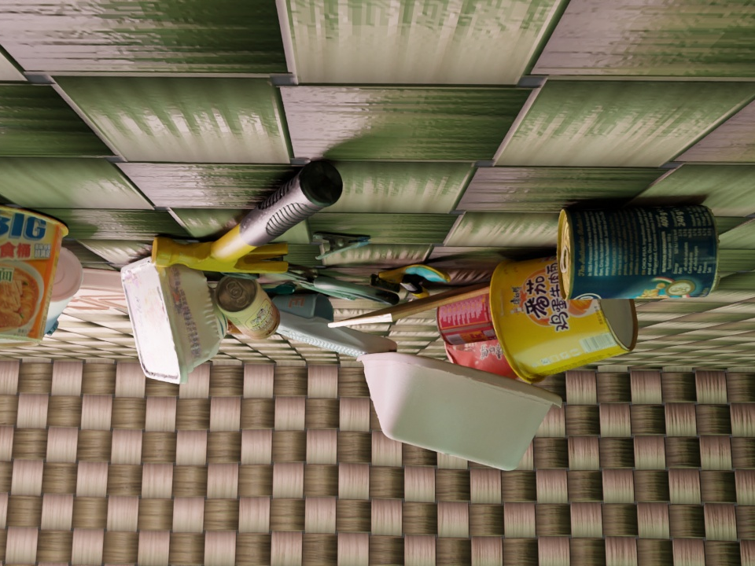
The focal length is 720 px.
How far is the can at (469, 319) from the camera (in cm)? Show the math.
Edge pixels: (437, 326), (490, 316)
Physical span ≈ 7.1 cm
Span in pixels = √((490 − 437)² + (326 − 316)²) = 54 px
Depth = focal length × physical span / span in pixels = 720 × 7.1 / 54 = 94.7 cm
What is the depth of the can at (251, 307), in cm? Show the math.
Edge pixels: (222, 277), (269, 336)
Physical span ≈ 9.8 cm
Span in pixels = √((269 − 222)² + (336 − 277)²) = 75 px
Depth = focal length × physical span / span in pixels = 720 × 9.8 / 75 = 94.1 cm
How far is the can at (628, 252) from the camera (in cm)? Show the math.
Edge pixels: (556, 253), (718, 250)
Physical span ≈ 13.0 cm
Span in pixels = √((718 − 556)² + (253 − 250)²) = 162 px
Depth = focal length × physical span / span in pixels = 720 × 13.0 / 162 = 57.8 cm
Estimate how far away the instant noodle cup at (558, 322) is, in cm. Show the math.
Edge pixels: (491, 320), (637, 321)
Physical span ≈ 15.2 cm
Span in pixels = √((637 − 491)² + (321 − 320)²) = 146 px
Depth = focal length × physical span / span in pixels = 720 × 15.2 / 146 = 75.0 cm
